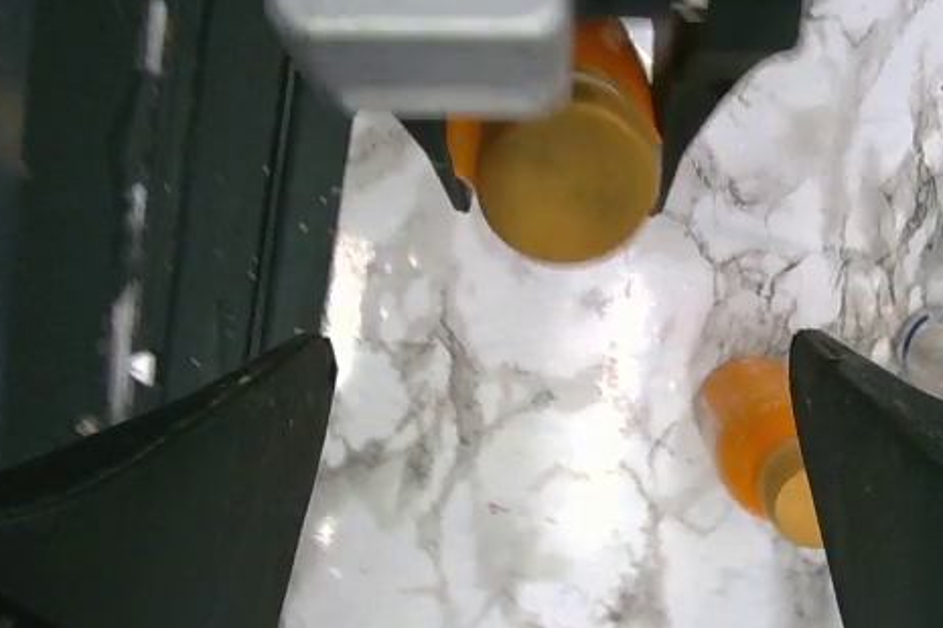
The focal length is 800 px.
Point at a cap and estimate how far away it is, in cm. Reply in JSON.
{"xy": [785, 489], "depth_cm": 32.6}
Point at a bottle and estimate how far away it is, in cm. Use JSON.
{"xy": [745, 408], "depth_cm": 37.6}
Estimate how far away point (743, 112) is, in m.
0.421
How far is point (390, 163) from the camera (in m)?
0.415
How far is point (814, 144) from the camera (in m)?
0.426
